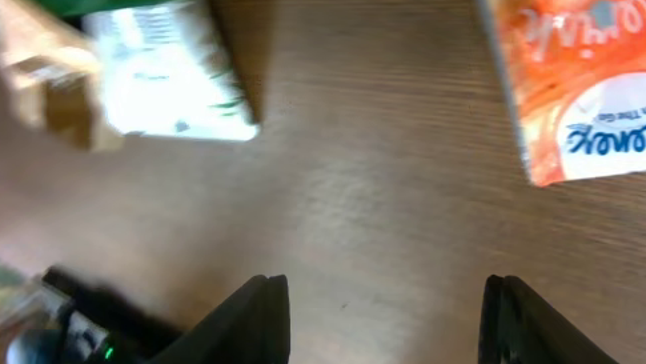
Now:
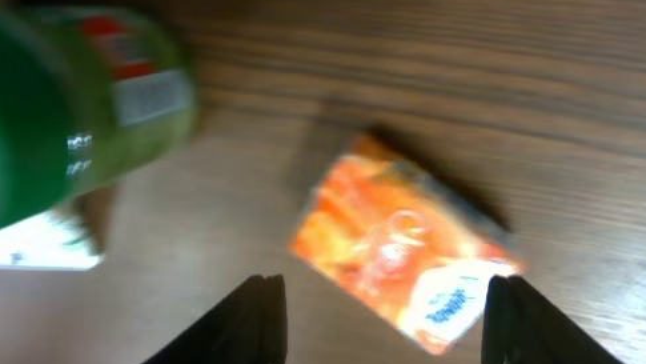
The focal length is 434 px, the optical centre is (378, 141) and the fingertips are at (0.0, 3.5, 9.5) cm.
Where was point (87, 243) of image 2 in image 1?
[243, 108]
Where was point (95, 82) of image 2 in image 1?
out of view
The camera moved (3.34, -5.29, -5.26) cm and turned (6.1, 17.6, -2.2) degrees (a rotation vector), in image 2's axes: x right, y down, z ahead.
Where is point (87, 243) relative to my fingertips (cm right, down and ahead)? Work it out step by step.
Match in image 1: (243, 108)
Lens distortion: small
Corrected for the turn = (243, 108) rotated by (-6.1, -17.6, 2.2) degrees = (77, 144)
Shift in y = 144 - 243 = -99 px
Pixels from centre = 144 - 141 = 3 px
Depth = (focal length * move down - pixels from centre * move ahead) / shift = (434 * (-5.29) - 3 * (-5.26)) / (-99) = (-2295.86 - (-15.78)) / (-99) = -2280.08 / (-99) = 23.0 cm
Right of the camera: about -15.6 cm
Down from the camera: about 5.5 cm
Offset = (right, down, depth) - fingertips = (-15.6, 5.5, 23.0) - (0.0, 3.5, 9.5) = (-15.6, 2.0, 13.5) cm
Between the fingers? no
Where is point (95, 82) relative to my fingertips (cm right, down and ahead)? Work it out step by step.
Match in image 1: out of view, so can't triangulate
Estimated depth: about 13.7 cm
Right of the camera = (x - centre x) * depth / focal length = (95 - 378) * 13.7 / 434 = -8.9 cm
Down from the camera = (y - centre y) * depth / focal length = (82 - 141) * 13.7 / 434 = -1.9 cm
Offset = (right, down, depth) - fingertips = (-8.9, -1.9, 13.7) - (0.0, 3.5, 9.5) = (-8.9, -5.4, 4.2) cm
Between the fingers? no
